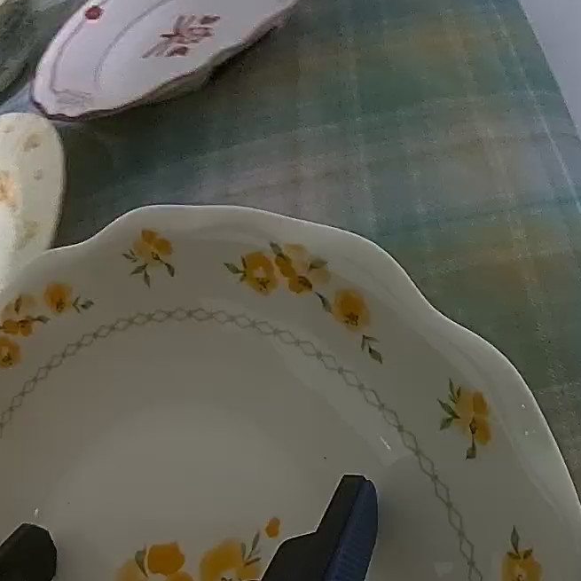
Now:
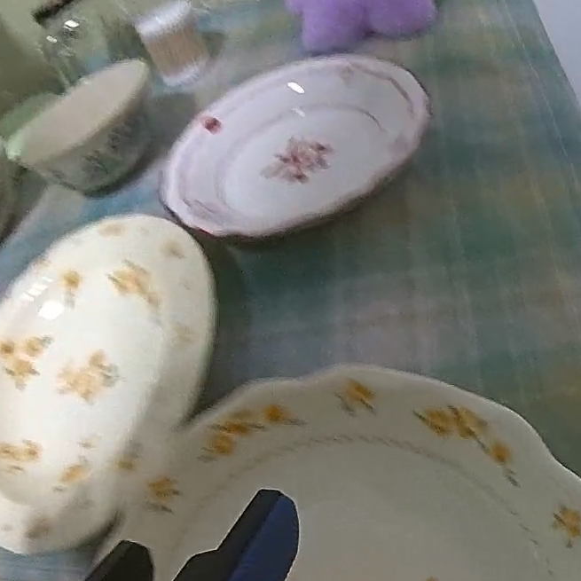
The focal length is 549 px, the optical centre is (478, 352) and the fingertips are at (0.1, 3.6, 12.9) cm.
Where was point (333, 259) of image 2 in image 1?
[210, 129]
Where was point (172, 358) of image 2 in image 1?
[17, 260]
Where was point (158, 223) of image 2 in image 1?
[22, 118]
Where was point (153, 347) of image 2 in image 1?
[8, 254]
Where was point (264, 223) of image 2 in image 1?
[130, 96]
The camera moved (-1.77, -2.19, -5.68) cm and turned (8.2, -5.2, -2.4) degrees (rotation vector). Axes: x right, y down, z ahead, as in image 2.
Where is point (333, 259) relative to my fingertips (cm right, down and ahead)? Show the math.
In image 1: (210, 129)
Lens distortion: too large to triangulate
Estimated depth ≈ 29.1 cm
Right of the camera ≈ -7.9 cm
Down from the camera ≈ -5.1 cm
From the fingertips = (right, down, depth) − fingertips = (-7.9, -5.1, 29.1) − (0.1, 3.6, 12.9) = (-8.0, -8.7, 16.2) cm
Is that point where the fingertips would close? no
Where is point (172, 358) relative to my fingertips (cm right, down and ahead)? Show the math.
In image 1: (17, 260)
Lens distortion: too large to triangulate
Estimated depth ≈ 22.6 cm
Right of the camera ≈ -14.2 cm
Down from the camera ≈ 0.3 cm
From the fingertips = (right, down, depth) − fingertips = (-14.2, 0.3, 22.6) − (0.1, 3.6, 12.9) = (-14.3, -3.3, 9.7) cm
Is that point where the fingertips would close? no
